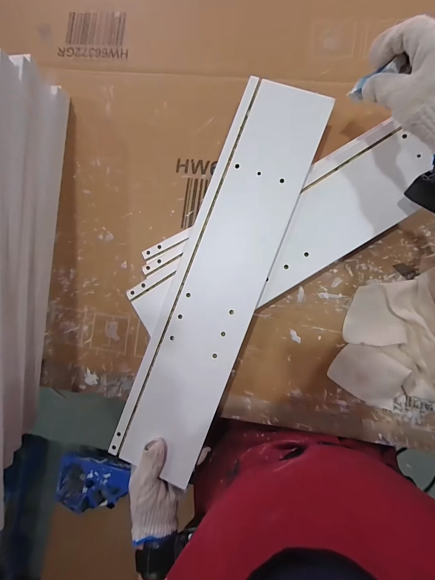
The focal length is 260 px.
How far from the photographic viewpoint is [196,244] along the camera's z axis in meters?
0.36

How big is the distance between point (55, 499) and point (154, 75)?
1.46 metres

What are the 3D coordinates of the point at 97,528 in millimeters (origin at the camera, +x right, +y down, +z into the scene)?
(-489, 973, 1055)

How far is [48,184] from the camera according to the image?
0.41m

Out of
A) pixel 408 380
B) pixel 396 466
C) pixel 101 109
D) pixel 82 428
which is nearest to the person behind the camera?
pixel 408 380

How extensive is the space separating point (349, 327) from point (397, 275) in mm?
101

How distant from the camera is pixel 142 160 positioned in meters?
0.42

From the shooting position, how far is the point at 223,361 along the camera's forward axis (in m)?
0.35

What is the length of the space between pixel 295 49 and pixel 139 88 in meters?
0.25

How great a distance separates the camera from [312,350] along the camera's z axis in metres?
0.38

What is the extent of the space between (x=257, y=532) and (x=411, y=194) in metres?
0.37

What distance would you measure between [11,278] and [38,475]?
4.454 feet

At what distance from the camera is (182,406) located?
1.167ft

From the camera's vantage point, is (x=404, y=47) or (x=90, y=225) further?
(x=90, y=225)

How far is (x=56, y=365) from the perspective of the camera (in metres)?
0.43

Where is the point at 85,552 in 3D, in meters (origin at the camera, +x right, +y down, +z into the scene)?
(-0.534, 1.061, 1.045)

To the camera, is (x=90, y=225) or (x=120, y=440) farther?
(x=90, y=225)

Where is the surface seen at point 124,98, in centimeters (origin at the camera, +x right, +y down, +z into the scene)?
(-15.3, -31.5, 42.6)

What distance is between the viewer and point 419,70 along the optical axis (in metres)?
0.25

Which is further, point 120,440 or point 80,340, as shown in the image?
point 80,340

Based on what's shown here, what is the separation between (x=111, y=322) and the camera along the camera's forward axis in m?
0.42

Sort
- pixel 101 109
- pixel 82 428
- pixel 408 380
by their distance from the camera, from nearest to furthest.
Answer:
pixel 408 380 < pixel 101 109 < pixel 82 428
